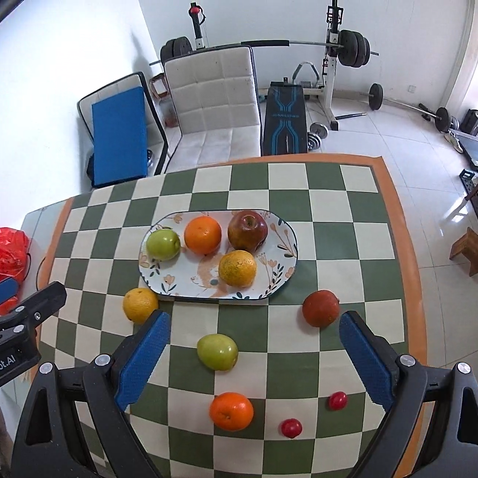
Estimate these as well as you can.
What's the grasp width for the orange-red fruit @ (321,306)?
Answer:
approximately 54 mm
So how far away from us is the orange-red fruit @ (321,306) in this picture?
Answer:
approximately 297 mm
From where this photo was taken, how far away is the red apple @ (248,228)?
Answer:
approximately 340 mm
